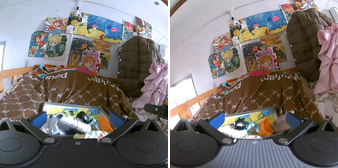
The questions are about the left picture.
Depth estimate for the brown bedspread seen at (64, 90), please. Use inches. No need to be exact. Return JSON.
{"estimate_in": 26}
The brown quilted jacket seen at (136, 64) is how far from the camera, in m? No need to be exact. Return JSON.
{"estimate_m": 0.83}
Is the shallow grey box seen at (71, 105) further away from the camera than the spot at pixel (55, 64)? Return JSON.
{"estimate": false}
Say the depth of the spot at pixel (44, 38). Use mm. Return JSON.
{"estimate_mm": 1104}
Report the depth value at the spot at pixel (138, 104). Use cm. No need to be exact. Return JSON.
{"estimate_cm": 62}
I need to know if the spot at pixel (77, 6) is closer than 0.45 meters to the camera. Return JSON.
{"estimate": false}
